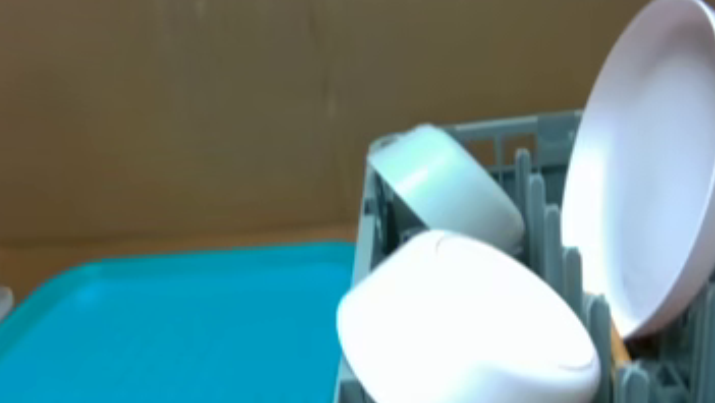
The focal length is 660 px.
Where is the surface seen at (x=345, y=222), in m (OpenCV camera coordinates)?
(-0.012, 0.022, 0.658)

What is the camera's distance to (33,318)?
21.69 inches

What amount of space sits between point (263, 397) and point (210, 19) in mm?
354

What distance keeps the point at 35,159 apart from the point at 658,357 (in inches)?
24.24

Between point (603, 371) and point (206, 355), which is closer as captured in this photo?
point (603, 371)

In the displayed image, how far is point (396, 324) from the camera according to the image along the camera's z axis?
257 millimetres

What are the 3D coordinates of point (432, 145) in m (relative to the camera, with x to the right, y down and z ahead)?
(0.046, -0.034, 0.407)

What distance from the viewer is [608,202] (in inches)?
16.21

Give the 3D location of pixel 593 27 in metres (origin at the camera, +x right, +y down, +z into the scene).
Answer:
(0.196, -0.144, 0.555)

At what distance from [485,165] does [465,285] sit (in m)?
0.312

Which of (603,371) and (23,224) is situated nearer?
(603,371)

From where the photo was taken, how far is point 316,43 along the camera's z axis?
596 mm

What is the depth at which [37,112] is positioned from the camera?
0.670 metres

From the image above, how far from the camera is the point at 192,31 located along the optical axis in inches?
24.05

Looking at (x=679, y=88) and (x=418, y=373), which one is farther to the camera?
(x=679, y=88)

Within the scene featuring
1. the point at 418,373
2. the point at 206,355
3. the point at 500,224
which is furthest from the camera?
the point at 206,355

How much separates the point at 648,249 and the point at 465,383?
17.2cm

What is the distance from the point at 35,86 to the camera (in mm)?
659

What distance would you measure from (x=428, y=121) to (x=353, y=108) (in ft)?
0.230

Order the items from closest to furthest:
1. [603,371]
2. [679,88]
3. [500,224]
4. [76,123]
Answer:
[603,371], [679,88], [500,224], [76,123]

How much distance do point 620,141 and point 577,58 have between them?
0.584ft

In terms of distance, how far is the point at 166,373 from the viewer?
0.453 meters

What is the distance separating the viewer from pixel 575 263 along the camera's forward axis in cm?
34.1
